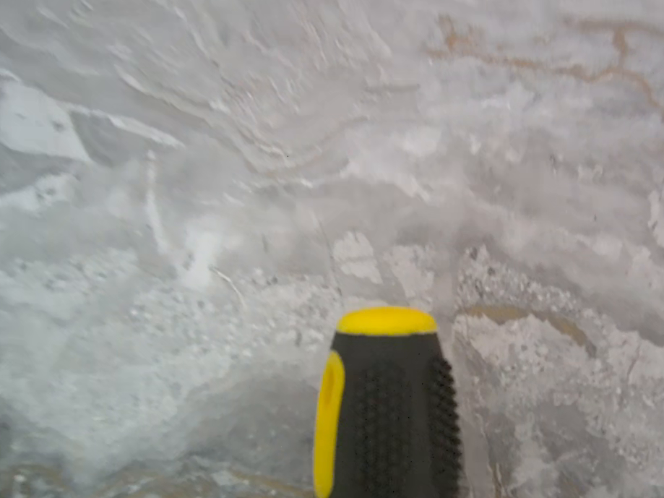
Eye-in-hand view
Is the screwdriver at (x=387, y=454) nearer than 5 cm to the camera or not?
no

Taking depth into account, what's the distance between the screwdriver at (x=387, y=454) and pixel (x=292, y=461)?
7.3 cm or so.

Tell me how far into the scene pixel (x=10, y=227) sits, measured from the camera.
That's 16.2 cm.

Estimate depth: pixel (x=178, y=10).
Around 17.0 cm.

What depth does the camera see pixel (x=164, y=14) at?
17.0 cm, roughly.

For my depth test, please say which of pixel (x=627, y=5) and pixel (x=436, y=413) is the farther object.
Pixel (x=627, y=5) is further away.

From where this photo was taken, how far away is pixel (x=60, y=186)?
Its depth is about 16.2 cm.

